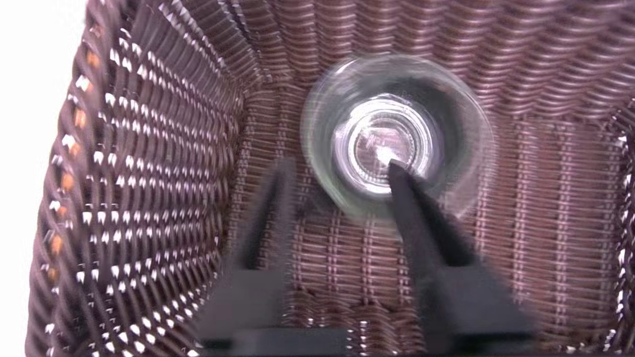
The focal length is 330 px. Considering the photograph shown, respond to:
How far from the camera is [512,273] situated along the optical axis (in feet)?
0.633

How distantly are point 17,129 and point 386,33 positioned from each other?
0.271 metres

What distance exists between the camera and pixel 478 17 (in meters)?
0.147

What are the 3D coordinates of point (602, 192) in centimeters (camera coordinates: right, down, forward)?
(16.9, 0.8, 19.5)

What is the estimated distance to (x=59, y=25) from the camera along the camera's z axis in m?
0.249

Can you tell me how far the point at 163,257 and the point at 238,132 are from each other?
9.4 centimetres

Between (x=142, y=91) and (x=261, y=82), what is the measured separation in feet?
0.277

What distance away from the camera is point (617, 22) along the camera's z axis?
5.48 inches

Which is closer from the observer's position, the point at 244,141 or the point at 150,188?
the point at 150,188

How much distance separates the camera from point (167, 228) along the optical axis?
0.165m

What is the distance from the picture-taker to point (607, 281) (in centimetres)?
18.7

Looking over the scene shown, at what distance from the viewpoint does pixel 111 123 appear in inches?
5.23

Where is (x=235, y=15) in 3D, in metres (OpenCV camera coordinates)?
(-0.041, -0.082, 0.165)

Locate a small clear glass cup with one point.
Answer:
[396, 142]

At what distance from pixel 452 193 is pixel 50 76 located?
29.9 centimetres

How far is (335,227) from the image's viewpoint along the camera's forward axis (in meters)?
0.208

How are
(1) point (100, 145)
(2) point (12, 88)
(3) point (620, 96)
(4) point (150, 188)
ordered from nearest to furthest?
1. (1) point (100, 145)
2. (4) point (150, 188)
3. (3) point (620, 96)
4. (2) point (12, 88)

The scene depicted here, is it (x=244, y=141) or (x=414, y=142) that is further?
(x=244, y=141)
